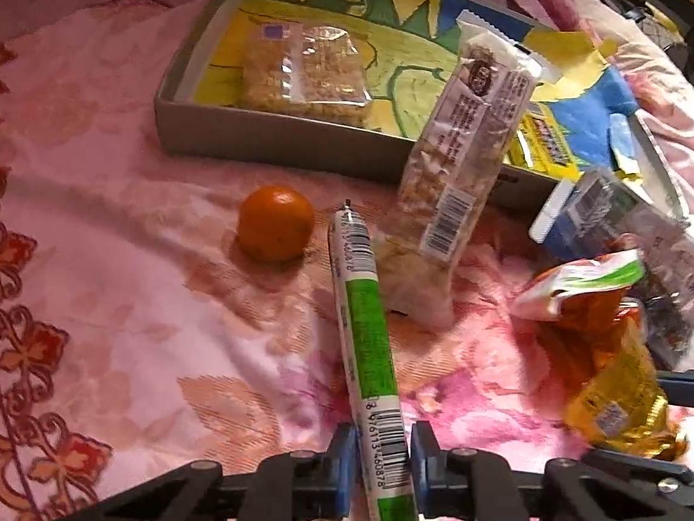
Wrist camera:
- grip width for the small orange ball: 3 cm
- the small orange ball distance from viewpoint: 18 cm
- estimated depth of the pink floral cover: 15 cm
